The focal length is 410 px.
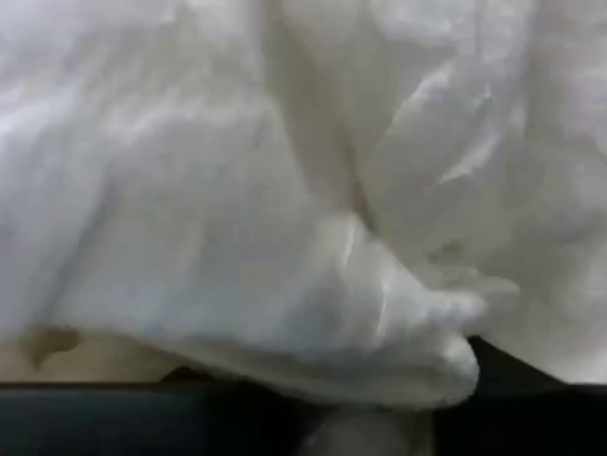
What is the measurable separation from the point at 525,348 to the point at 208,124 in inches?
3.45

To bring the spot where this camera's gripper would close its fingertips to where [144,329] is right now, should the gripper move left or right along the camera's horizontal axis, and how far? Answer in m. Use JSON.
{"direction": "left", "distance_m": 0.034}

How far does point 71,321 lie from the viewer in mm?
63

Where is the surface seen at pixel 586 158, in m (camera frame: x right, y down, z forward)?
(0.074, -0.018, 0.106)

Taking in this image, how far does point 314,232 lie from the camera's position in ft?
0.220

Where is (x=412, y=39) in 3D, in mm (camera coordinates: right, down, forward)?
(24, -41, 89)

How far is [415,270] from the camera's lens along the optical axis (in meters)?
0.083

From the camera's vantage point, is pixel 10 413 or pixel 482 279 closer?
pixel 10 413

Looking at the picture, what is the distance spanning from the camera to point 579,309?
99 millimetres

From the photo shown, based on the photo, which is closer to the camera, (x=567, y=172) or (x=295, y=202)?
(x=295, y=202)

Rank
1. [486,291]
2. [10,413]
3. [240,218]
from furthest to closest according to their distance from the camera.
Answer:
[486,291] > [240,218] > [10,413]

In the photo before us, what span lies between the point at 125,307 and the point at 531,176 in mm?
95

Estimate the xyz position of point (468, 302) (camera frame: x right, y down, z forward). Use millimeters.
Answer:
(32, 14, 78)

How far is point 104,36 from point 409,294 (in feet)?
0.219

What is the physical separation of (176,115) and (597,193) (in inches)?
4.03

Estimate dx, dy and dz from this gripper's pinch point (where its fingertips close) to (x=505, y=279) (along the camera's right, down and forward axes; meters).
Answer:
(0.036, -0.008, -0.017)

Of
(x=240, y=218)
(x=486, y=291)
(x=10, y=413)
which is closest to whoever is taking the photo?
(x=10, y=413)

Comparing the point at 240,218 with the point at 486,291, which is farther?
the point at 486,291

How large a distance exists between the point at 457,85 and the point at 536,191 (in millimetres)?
35

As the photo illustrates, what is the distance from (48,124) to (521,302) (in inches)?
4.05

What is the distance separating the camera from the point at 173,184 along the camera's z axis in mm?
62

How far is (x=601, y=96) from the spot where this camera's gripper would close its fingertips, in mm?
91

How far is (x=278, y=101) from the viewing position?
0.077m

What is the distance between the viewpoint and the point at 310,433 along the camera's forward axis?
71 millimetres

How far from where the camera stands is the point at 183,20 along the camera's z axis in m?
0.072

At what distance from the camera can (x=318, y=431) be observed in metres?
0.071
